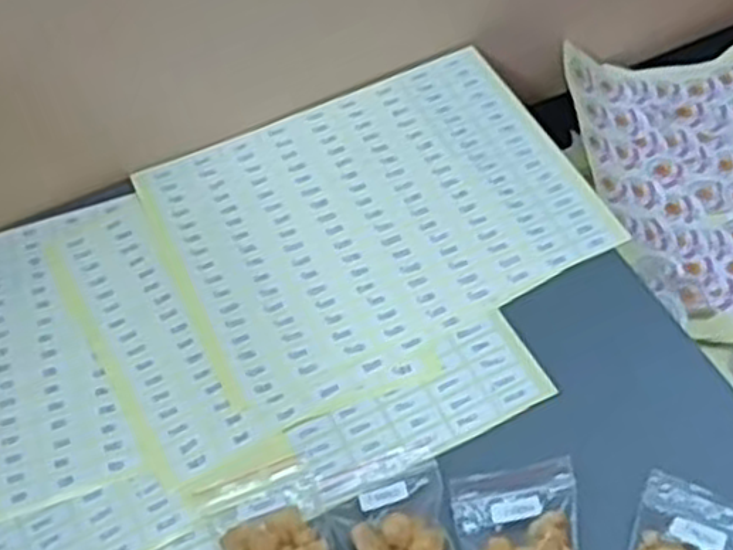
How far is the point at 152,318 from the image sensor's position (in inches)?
18.97

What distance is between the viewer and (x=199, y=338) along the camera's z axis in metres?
0.473

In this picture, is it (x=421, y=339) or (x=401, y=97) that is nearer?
(x=421, y=339)

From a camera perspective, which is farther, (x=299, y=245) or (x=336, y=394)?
(x=299, y=245)

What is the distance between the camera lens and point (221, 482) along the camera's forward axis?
0.426 m

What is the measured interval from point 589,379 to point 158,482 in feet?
0.636

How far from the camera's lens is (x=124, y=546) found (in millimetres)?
416

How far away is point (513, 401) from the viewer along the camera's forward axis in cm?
43.9

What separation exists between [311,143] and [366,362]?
143 millimetres

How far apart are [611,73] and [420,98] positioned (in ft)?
0.518

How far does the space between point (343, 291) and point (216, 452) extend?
10.0 centimetres

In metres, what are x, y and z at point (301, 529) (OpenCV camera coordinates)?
(-0.027, 0.104, 0.407)

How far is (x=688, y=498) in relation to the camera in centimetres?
39.4

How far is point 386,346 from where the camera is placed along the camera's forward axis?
1.514 ft

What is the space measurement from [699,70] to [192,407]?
1.334ft

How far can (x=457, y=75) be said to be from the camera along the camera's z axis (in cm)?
56.4

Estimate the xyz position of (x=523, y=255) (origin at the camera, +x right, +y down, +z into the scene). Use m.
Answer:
(0.077, -0.009, 0.485)

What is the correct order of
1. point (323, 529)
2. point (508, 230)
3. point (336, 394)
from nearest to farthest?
point (323, 529) < point (336, 394) < point (508, 230)

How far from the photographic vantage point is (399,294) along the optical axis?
1.568ft

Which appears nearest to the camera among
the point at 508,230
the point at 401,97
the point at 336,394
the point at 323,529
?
the point at 323,529

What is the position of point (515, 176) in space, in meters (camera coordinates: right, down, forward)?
(0.078, -0.051, 0.517)

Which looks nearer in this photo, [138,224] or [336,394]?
[336,394]

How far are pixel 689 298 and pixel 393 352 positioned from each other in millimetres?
178
